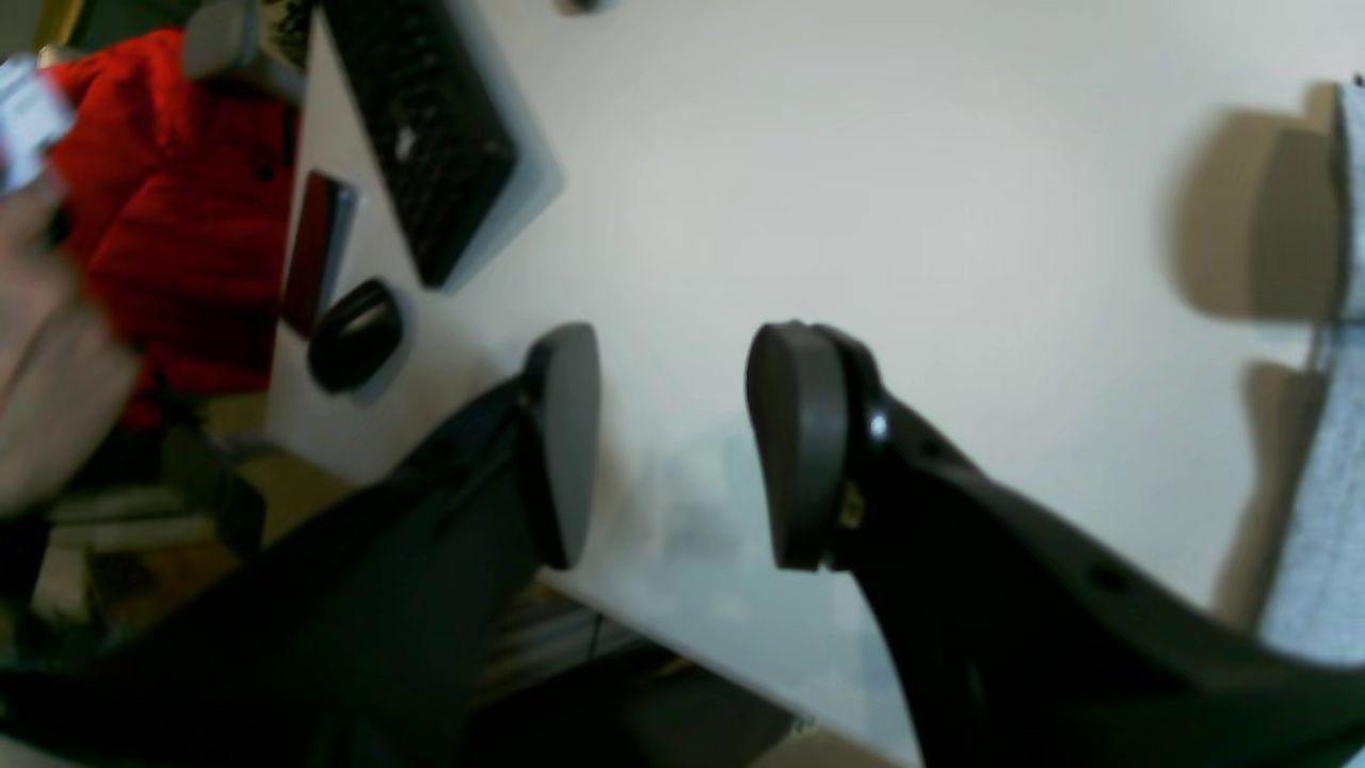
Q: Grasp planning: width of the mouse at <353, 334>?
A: 5.7 cm.
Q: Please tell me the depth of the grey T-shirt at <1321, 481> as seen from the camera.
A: 16.4 cm.
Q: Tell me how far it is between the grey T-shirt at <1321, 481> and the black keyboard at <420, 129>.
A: 46.4 cm.
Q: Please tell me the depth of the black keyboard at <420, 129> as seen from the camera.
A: 37.9 cm.
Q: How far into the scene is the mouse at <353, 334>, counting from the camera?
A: 41.9 cm.
